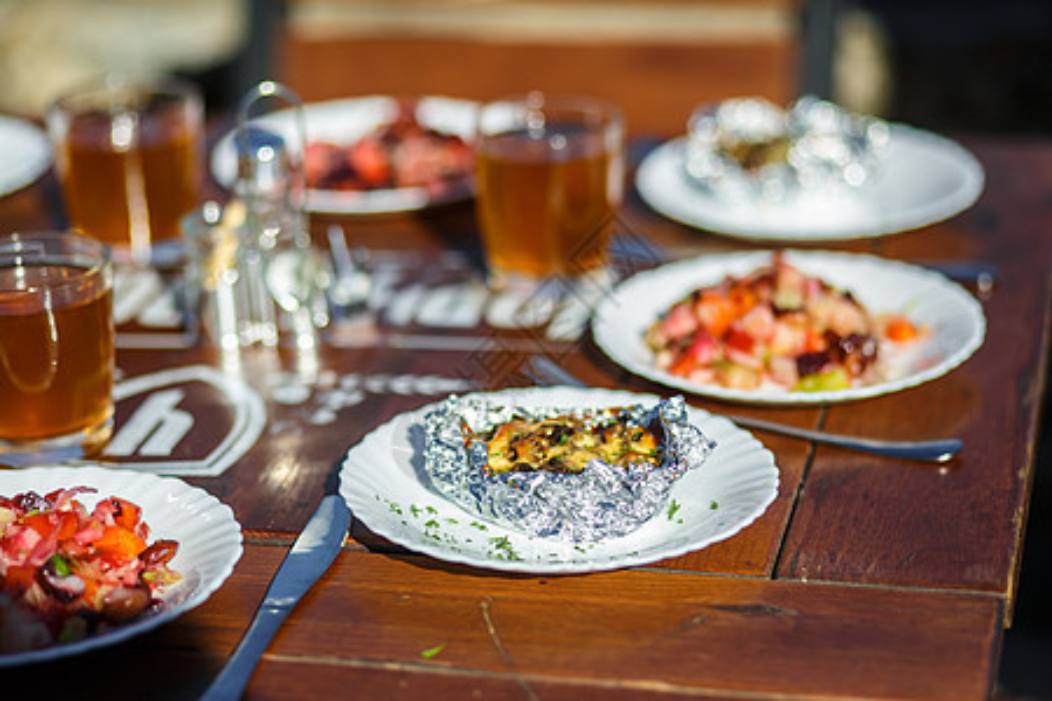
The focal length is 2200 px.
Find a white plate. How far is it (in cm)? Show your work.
Position in the image: (503, 547)
Opposite edges: (344, 496), (774, 491)
Apparent span = sqrt((774 - 344)^2 + (496 - 491)^2) = 430 px
Physical span: about 17.6 cm
Depth = focal length * physical span / apparent span = 2200 * 17.6 / 430 = 90.0 cm
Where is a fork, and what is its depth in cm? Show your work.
Position in the image: (791, 431)
Opposite edges: (524, 370), (954, 454)
Apparent span = sqrt((954 - 524)^2 + (454 - 370)^2) = 438 px
Physical span: about 21.2 cm
Depth = focal length * physical span / apparent span = 2200 * 21.2 / 438 = 106.5 cm
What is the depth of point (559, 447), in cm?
90.3
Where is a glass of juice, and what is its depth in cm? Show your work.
Position in the image: (548, 185)
Opposite edges: (536, 281), (557, 96)
Apparent span = sqrt((557 - 536)^2 + (281 - 96)^2) = 186 px
Physical span: about 10.1 cm
Depth = focal length * physical span / apparent span = 2200 * 10.1 / 186 = 119.5 cm
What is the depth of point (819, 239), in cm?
123.8
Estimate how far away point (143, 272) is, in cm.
122.8
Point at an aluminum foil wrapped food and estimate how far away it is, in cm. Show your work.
Position in the image: (562, 487)
Opposite edges: (424, 463), (700, 466)
Apparent span = sqrt((700 - 424)^2 + (466 - 463)^2) = 276 px
Physical span: about 11.0 cm
Depth = focal length * physical span / apparent span = 2200 * 11.0 / 276 = 87.7 cm
